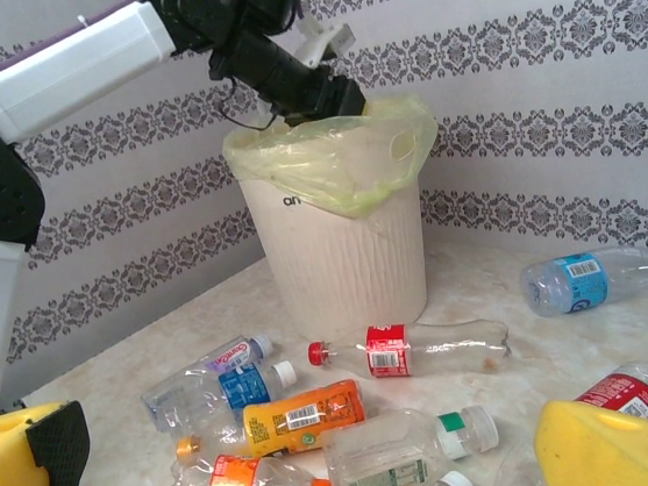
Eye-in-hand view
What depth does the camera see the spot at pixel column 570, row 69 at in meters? around 0.631 m
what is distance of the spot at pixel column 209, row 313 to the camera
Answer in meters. around 0.831 m
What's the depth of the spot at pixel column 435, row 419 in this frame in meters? around 0.443 m
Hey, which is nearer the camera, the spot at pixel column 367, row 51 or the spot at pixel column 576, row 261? the spot at pixel column 576, row 261
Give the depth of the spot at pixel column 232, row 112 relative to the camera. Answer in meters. around 0.990 m
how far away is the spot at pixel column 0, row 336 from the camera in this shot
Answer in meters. around 0.407 m
